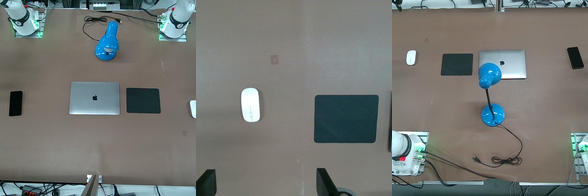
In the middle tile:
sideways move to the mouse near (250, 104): left: 0.079 meters
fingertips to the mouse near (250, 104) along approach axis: 0.398 meters
